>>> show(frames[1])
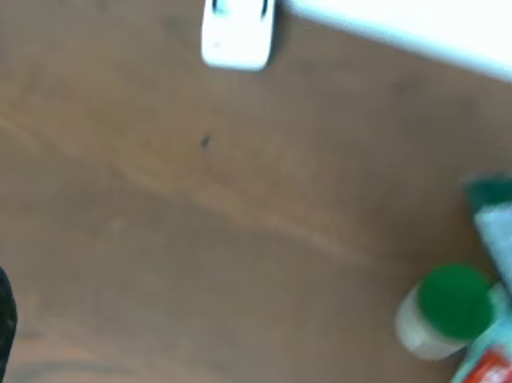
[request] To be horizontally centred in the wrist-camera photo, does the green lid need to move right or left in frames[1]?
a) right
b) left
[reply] b)
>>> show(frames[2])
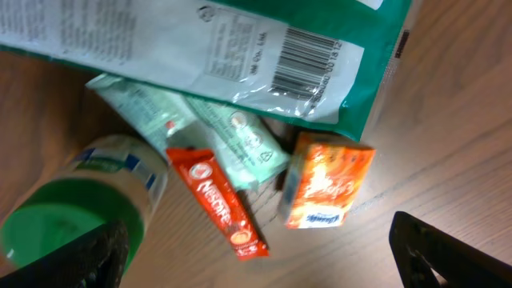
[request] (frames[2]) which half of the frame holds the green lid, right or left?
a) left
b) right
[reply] a)
